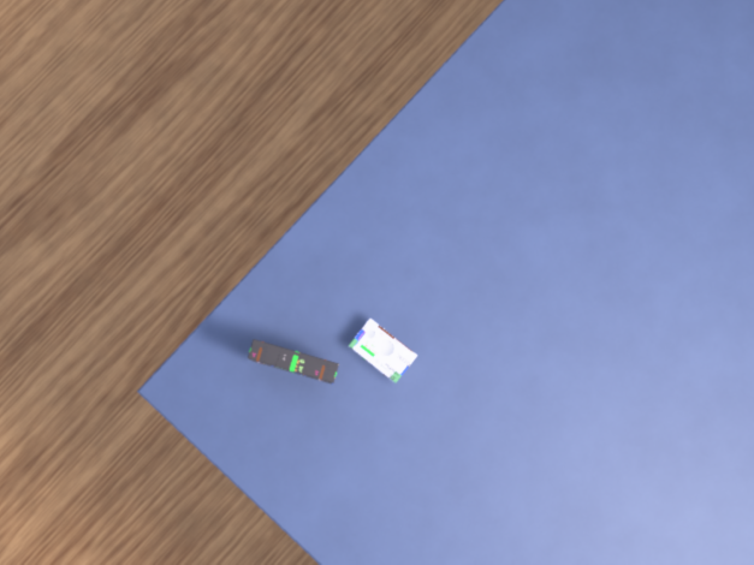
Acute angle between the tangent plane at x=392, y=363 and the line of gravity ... 90°
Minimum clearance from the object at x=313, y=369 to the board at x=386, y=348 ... 0.9 inches
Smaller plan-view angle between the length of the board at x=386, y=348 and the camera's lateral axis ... 38°
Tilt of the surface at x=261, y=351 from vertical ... 90°
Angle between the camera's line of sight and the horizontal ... 81°
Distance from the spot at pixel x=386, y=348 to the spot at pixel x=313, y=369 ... 3.7 inches
